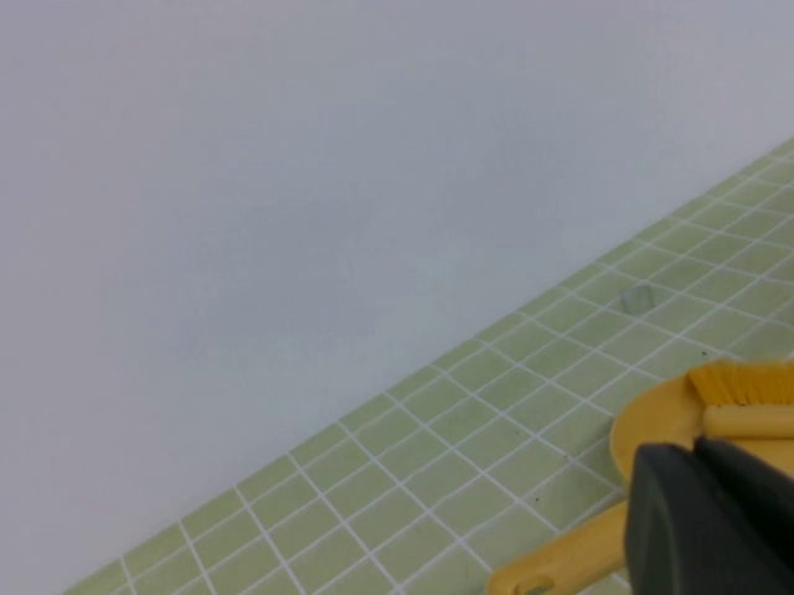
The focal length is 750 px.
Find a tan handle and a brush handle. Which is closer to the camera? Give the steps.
Tan handle: pixel (588, 552), depth ≈ 37.0 cm
Brush handle: pixel (759, 422), depth ≈ 47.5 cm
Depths: 37.0 < 47.5
Closer to the camera: tan handle
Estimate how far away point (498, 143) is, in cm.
61.1
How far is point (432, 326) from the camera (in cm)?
63.7
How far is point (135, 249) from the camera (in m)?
0.49
